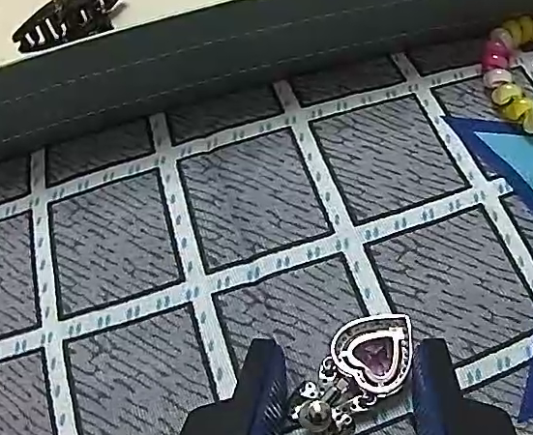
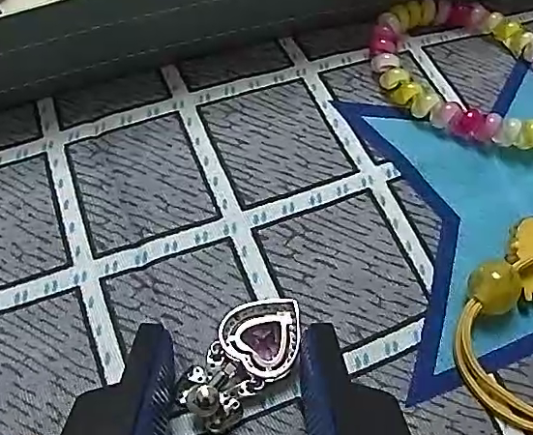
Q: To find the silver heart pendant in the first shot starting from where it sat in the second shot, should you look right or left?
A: right
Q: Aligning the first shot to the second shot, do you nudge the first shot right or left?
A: left
